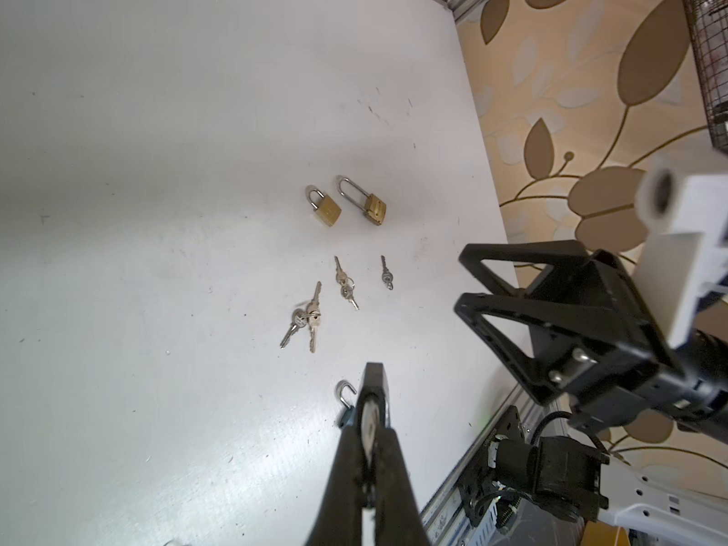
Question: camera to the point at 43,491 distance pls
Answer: 0.188 m

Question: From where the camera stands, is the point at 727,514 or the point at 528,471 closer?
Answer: the point at 727,514

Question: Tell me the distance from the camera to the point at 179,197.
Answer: 0.254 m

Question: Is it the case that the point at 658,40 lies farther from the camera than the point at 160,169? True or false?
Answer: true

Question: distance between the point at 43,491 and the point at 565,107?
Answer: 0.814 m

